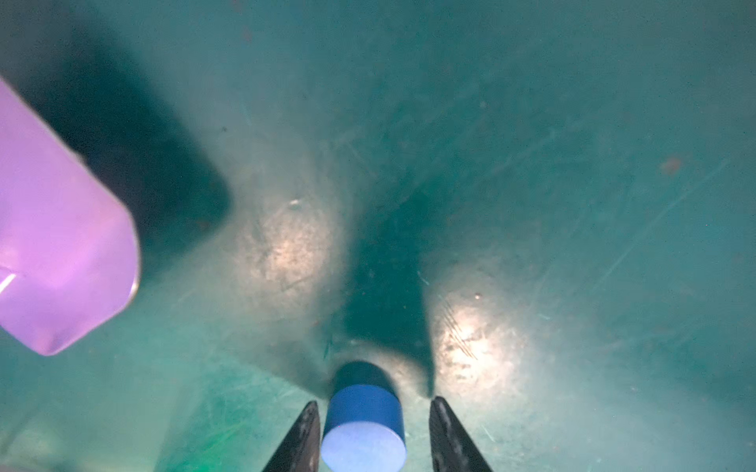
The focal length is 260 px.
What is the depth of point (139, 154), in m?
0.070
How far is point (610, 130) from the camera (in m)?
0.064
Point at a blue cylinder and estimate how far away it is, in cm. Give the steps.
Pixel: (363, 433)
Edge pixels: (324, 428), (403, 428)
Span in the image = 403 - 324 = 79 px
Actual span ≈ 2.6 cm
Distance from the camera = focal length * actual span / span in the image = 260 * 2.6 / 79 = 8.6 cm
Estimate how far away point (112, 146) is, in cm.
6.9
